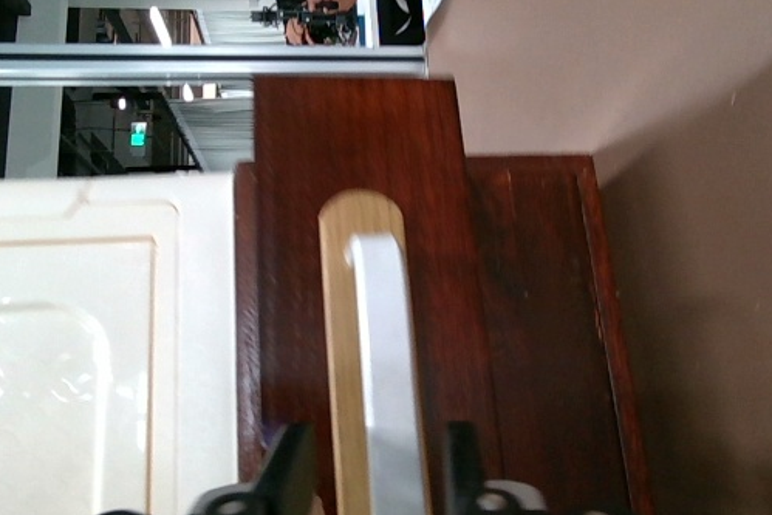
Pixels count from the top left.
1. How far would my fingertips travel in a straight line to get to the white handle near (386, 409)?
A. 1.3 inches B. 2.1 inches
A
